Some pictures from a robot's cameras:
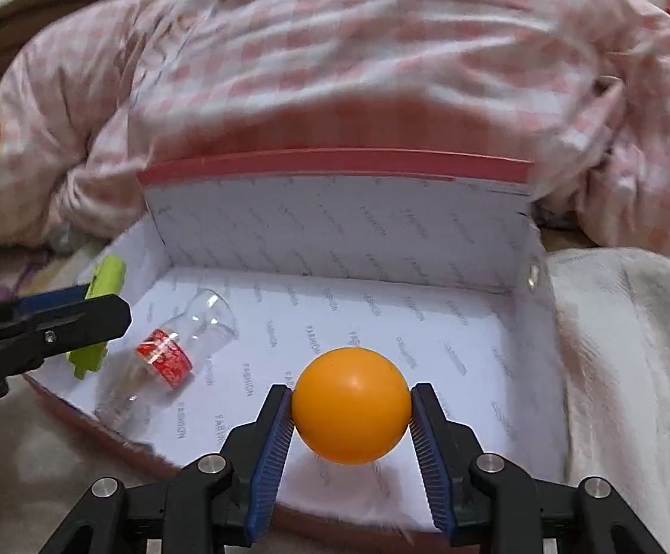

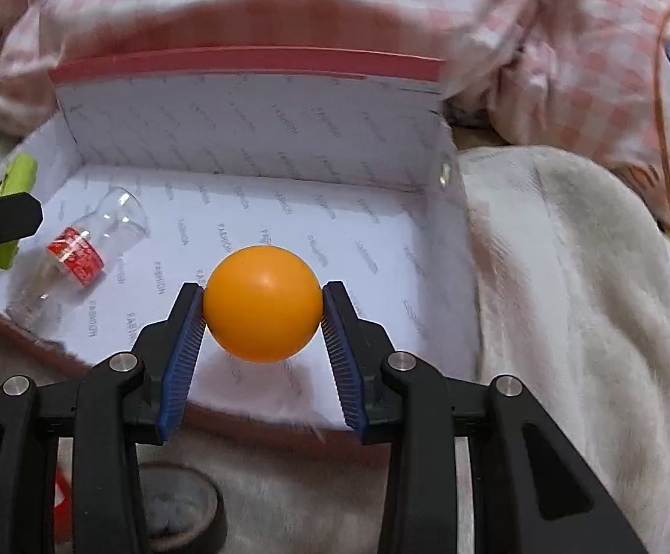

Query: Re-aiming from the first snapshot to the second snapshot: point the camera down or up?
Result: down
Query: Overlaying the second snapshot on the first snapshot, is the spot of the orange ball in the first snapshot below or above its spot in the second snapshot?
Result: below
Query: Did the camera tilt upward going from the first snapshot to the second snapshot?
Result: no
